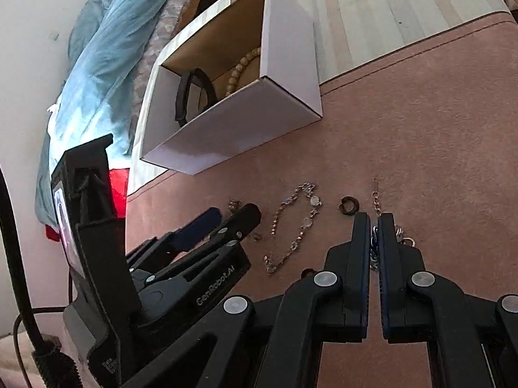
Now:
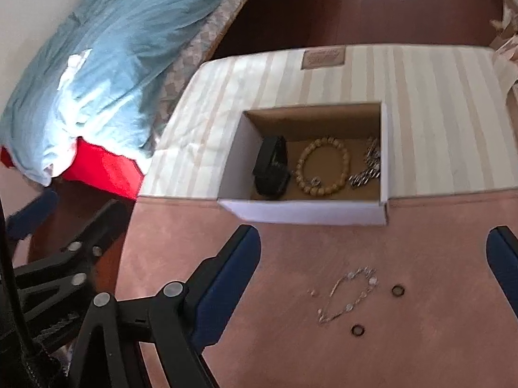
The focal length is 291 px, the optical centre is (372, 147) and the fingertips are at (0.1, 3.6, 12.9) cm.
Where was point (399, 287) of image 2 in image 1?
[350, 200]
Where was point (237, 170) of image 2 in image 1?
[162, 123]
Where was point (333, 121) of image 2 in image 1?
[242, 28]
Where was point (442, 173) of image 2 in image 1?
[384, 30]
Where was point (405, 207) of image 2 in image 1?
[342, 87]
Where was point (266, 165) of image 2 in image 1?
[182, 104]
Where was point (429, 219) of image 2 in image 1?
[377, 90]
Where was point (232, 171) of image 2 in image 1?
[156, 126]
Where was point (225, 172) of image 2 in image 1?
[147, 128]
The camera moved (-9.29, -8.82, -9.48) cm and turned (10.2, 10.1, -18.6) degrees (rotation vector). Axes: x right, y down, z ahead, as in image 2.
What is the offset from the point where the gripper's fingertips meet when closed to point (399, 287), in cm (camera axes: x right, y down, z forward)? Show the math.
Match in image 1: (350, 200)
Lens distortion: large, but it has little effect on this depth
Corrected for the turn = (350, 200) rotated by (-10.2, -10.1, 18.6) degrees = (269, 238)
Parallax in x = 269 - 399 = -130 px
Pixels from centre = 269 - 372 = -103 px
Depth = (focal length * move right - pixels from centre * move ahead) / parallax = (291 * (-9.29) - (-103) * (-9.48)) / (-130) = (-2703.39 - 976.44) / (-130) = -3679.83 / (-130) = 28.3 cm
Right of the camera: about 2.9 cm
Down from the camera: about 14.9 cm
From the fingertips = (right, down, depth) - fingertips = (2.9, 14.9, 28.3) - (0.1, 3.6, 12.9) = (2.8, 11.3, 15.4) cm
If I closed now, would that point be between the fingertips? no
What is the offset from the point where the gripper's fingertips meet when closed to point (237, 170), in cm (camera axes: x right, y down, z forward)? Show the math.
Match in image 1: (162, 123)
Lens distortion: too large to triangulate
Depth: about 31.5 cm
Right of the camera: about -15.9 cm
Down from the camera: about 2.7 cm
From the fingertips = (right, down, depth) - fingertips = (-15.9, 2.7, 31.5) - (0.1, 3.6, 12.9) = (-16.0, -0.9, 18.6) cm
If I closed now, would that point be between the fingertips? no
